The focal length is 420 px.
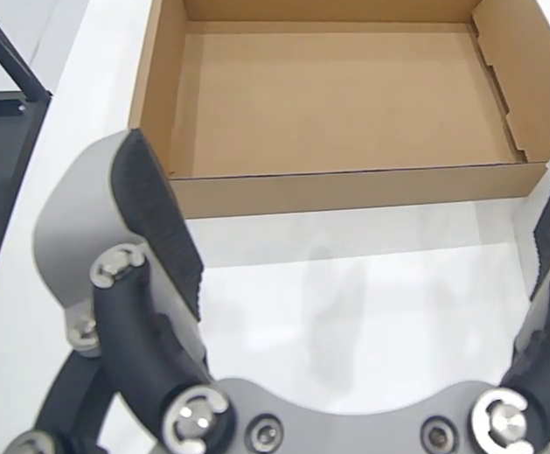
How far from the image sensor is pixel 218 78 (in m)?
0.363

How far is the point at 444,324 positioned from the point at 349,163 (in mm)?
136

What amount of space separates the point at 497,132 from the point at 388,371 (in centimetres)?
22.2

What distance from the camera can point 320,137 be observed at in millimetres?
341

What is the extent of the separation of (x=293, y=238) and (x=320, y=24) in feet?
0.730

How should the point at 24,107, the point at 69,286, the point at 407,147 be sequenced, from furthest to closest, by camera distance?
the point at 24,107 > the point at 407,147 > the point at 69,286

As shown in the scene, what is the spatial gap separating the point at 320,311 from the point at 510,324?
0.131 m

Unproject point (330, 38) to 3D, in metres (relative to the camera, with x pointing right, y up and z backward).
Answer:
(0.052, 0.181, -0.381)

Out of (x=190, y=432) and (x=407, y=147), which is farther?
(x=407, y=147)

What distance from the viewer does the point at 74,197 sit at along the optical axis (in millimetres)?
91

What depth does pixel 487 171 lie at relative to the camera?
273 mm

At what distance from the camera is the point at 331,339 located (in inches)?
11.30

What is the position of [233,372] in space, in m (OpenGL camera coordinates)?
(-0.025, -0.088, -0.282)

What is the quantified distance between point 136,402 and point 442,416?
0.049m

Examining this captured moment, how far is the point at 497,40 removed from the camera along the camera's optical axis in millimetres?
349

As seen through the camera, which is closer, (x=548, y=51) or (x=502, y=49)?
(x=548, y=51)

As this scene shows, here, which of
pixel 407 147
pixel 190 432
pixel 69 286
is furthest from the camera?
pixel 407 147

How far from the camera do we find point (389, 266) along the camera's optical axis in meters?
0.303

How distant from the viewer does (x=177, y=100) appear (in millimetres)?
353

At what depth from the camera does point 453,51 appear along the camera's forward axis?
37.8cm

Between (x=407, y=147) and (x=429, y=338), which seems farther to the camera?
(x=407, y=147)

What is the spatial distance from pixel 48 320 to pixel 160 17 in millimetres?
223

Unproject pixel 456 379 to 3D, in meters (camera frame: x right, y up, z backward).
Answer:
(0.116, -0.097, -0.275)
